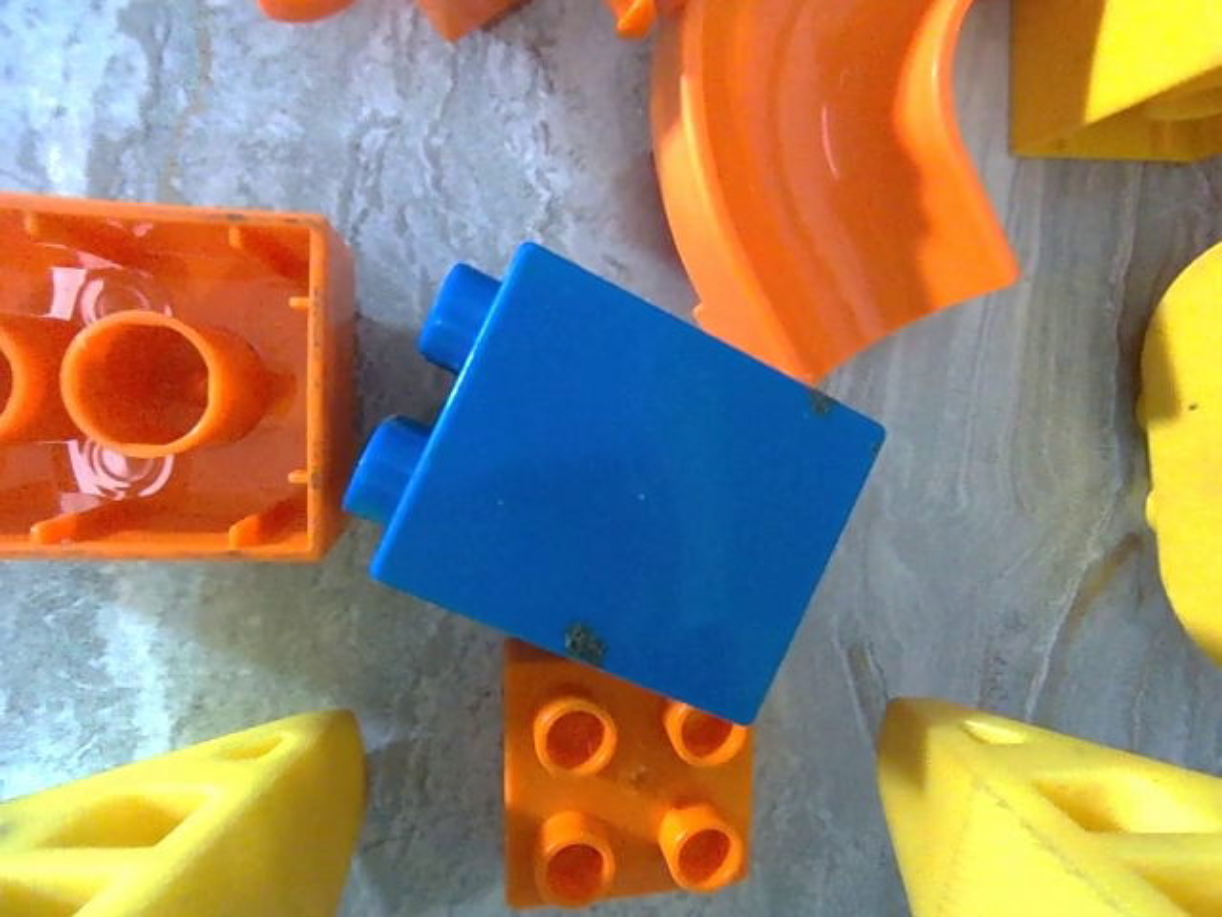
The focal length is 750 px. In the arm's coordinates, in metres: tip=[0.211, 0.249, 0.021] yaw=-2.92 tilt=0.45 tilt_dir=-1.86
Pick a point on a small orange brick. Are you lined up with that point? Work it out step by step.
Small orange brick: pixel (631, 810)
Going straight down, the gripper lands at: (622, 741)
Error right in the image ≈ -0.001 m
Error up in the image ≈ -0.007 m
Image right, in the arm's axes = (cos(yaw), sin(yaw)) = (cos(-2.92), sin(-2.92)) = (-0.976, -0.220)
Image up, in the arm's axes = (-sin(yaw), cos(yaw)) = (0.220, -0.976)
Move = error right × image right + error up × image up = -0.001 × (-0.976, -0.220) + (-0.007) × (0.220, -0.976) = (-0.001, 0.007) m
Goal = tip + move = (0.211, 0.249) + (-0.001, 0.007) = (0.210, 0.256) m
Length of the move = √((-0.001)² + 0.007²) = 0.007 m
Lined up (within 0.02 m)? 0.007 < 0.02, so yes
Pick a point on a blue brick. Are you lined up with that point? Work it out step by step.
Blue brick: pixel (621, 554)
Going straight down, the gripper lands at: (622, 741)
Error right in the image ≈ -0.006 m
Error up in the image ≈ 0.028 m
Image right, in the arm's axes = (cos(yaw), sin(yaw)) = (cos(-2.92), sin(-2.92)) = (-0.976, -0.220)
Image up, in the arm's axes = (-sin(yaw), cos(yaw)) = (0.220, -0.976)
Move = error right × image right + error up × image up = -0.006 × (-0.976, -0.220) + 0.028 × (0.220, -0.976) = (0.012, -0.026) m
Goal = tip + move = (0.211, 0.249) + (0.012, -0.026) = (0.223, 0.223) m
Length of the move = √(0.012² + (-0.026)²) = 0.029 m
Lined up (within 0.02 m)? 0.029 ≥ 0.02, so no
